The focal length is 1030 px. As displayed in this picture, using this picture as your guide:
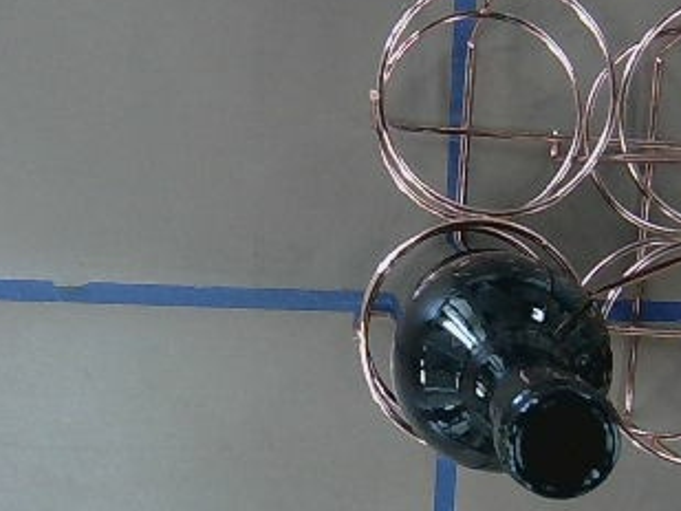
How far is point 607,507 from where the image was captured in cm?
48.3

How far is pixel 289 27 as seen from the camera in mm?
487

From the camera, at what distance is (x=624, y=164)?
1.525ft

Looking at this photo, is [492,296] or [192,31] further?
[192,31]

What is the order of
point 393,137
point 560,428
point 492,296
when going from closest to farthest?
point 560,428, point 492,296, point 393,137

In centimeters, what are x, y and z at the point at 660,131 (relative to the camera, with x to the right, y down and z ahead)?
(15.0, -5.8, 48.3)

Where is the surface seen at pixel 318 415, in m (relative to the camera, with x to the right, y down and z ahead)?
(-0.011, 0.077, 0.487)

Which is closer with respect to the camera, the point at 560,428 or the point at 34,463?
the point at 560,428

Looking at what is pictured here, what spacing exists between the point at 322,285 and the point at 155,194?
0.292ft

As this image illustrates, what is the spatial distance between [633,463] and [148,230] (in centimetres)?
25.7

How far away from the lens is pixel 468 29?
485mm

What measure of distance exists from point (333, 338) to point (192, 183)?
9.8 centimetres

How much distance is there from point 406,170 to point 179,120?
110mm

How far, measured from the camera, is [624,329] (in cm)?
47.7

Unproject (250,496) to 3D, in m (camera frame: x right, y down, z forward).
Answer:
(-0.044, 0.116, 0.488)

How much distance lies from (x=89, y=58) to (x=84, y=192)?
0.203 ft

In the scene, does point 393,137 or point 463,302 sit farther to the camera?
point 393,137

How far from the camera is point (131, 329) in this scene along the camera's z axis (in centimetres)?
49.0

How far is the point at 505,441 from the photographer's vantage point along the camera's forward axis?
238mm

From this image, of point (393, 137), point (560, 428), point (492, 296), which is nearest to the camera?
point (560, 428)

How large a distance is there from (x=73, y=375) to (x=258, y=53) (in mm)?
175

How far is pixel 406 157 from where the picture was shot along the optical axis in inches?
19.18

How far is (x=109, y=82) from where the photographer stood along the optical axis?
1.607ft
